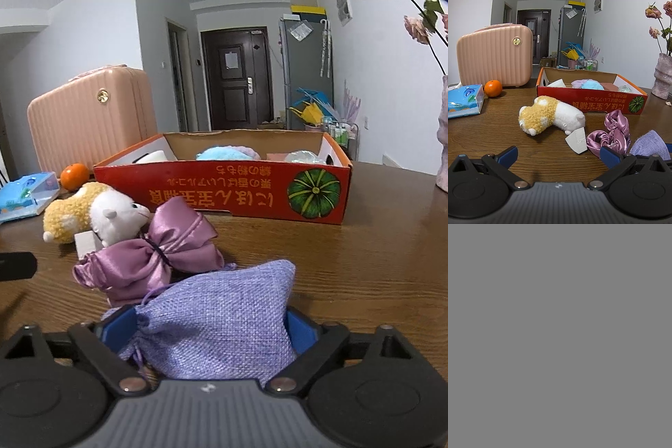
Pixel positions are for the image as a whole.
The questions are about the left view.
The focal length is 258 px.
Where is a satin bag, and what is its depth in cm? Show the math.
Position in the image: (153, 262)
Endpoints: (106, 294), (211, 224)
Apparent size = sqrt((211 - 106)^2 + (294 - 224)^2) = 126 px
True size ≈ 10.0 cm
Depth = focal length * true size / apparent size = 258 * 10.0 / 126 = 20.5 cm
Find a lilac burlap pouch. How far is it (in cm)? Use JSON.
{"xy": [219, 317], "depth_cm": 12.3}
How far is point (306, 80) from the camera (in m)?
2.231
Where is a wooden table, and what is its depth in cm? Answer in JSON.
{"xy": [381, 276], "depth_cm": 19.5}
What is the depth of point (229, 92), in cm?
400.7
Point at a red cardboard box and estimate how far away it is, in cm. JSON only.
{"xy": [243, 197], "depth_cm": 28.4}
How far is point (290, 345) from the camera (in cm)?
11.3
